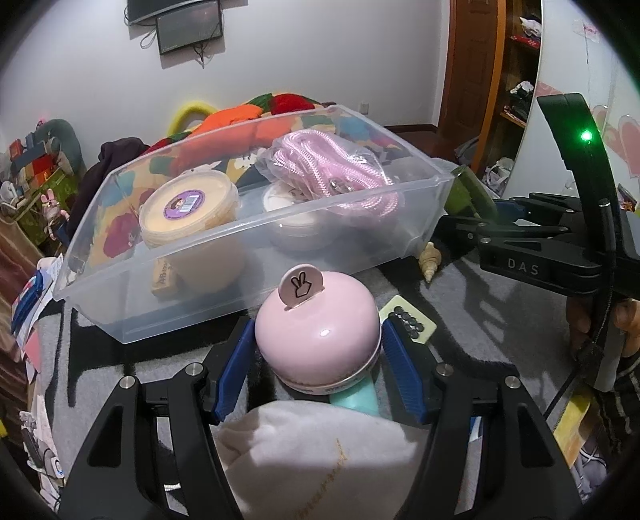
For this image, determine the depth of the pink case at [318, 332].
4 inches

Pick the nearer of pixel [397, 287] and the bin at [248, 224].
The bin at [248, 224]

what depth is pixel [332, 368] at
4 inches

Does pixel [323, 117] lie beyond 20 inches of the camera? Write 1 for yes and 0 for no.
0

Need depth of pixel [257, 189] from the camera.
10 inches

Tell me the distance from the viewpoint to pixel [428, 127].
83 inches

So is pixel [385, 77] further from the camera than 26 inches, would you say? Write 1 for yes and 0 for no.
1

Work out how far pixel [459, 243] is from the camera's viewpoint.
8 inches

